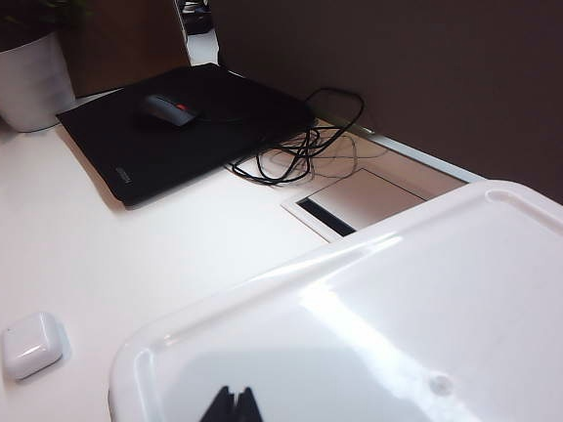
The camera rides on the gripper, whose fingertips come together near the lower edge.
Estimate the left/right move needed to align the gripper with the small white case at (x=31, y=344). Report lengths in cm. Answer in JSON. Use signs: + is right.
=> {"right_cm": -18.9}
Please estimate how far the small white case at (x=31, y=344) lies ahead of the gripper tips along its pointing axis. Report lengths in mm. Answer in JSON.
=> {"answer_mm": 186}
